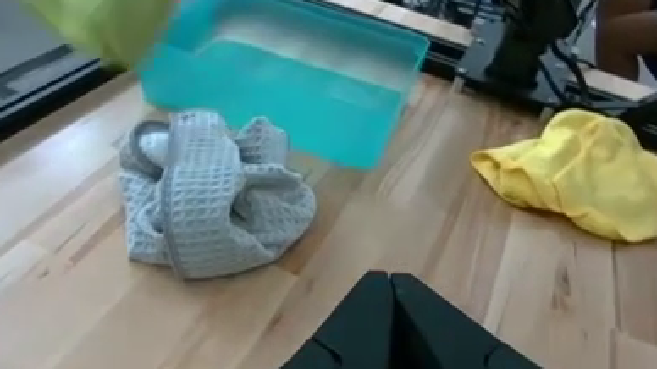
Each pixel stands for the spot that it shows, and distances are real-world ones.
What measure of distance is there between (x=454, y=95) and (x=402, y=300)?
60.0cm

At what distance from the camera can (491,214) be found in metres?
0.489

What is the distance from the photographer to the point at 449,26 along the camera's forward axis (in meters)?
0.813

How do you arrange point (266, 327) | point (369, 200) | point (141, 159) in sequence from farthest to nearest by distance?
point (369, 200)
point (141, 159)
point (266, 327)

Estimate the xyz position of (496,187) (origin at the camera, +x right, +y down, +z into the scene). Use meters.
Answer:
(0.159, 0.003, 0.510)

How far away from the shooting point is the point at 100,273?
375mm

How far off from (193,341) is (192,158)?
12.5cm

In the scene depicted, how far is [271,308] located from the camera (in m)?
0.371

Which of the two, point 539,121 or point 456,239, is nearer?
point 456,239

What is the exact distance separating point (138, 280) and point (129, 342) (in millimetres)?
51

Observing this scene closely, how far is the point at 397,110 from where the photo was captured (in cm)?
50.4

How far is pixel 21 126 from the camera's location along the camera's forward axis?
1.582ft

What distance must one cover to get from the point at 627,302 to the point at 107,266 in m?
0.396

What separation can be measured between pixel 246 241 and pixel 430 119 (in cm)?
30.9

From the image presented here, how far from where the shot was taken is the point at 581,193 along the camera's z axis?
19.30 inches

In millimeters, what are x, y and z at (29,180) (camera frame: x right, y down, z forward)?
(-233, -3, 435)

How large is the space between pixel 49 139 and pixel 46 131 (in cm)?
1.3

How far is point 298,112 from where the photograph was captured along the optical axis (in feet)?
1.665

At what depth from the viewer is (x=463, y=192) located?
0.508 metres

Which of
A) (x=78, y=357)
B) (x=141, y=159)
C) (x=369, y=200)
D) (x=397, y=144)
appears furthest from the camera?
(x=397, y=144)

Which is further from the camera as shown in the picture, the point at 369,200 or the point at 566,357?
the point at 369,200

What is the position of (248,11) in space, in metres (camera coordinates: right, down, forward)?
(-0.094, -0.205, 0.660)

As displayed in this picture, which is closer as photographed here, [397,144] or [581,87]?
[397,144]
